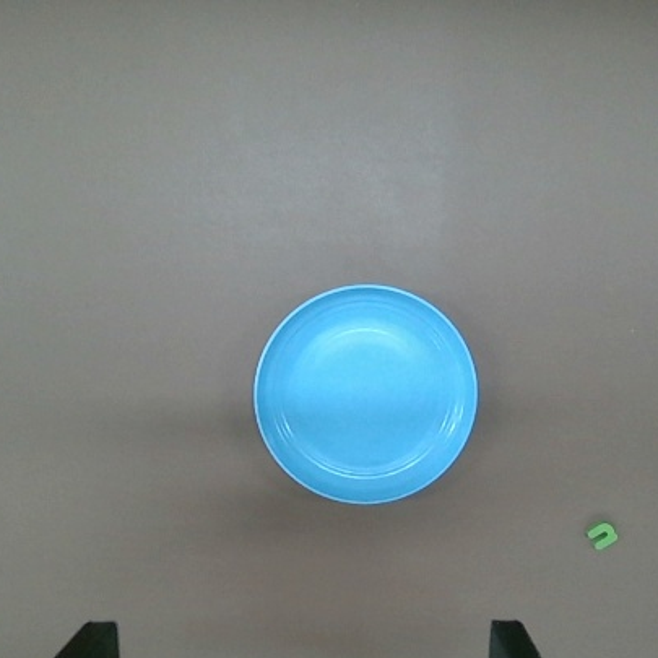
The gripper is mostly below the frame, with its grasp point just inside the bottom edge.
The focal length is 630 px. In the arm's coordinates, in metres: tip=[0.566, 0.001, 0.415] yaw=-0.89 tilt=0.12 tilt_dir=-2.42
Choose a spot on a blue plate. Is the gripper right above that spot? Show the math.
Blue plate: at (366, 393)
Spot straight below the gripper: (332, 372)
Gap right in the picture ≈ 0.030 m
Gap up in the picture ≈ -0.020 m
Picture right, in the arm's axes = (cos(yaw), sin(yaw)) = (cos(-0.89), sin(-0.89)) = (0.629, -0.777)
Picture up, in the arm's axes = (-sin(yaw), cos(yaw)) = (0.777, 0.629)
Move = gap right · picture right + gap up · picture up = 0.030 · (0.629, -0.777) + (-0.020) · (0.777, 0.629) = (0.003, -0.036) m
Goal = tip + move = (0.566, 0.001) + (0.003, -0.036) = (0.569, -0.035) m
Distance to move = √(0.003² + (-0.036)²) = 0.036 m
Lined up (within 0.02 m)? 0.036 ≥ 0.02, so no
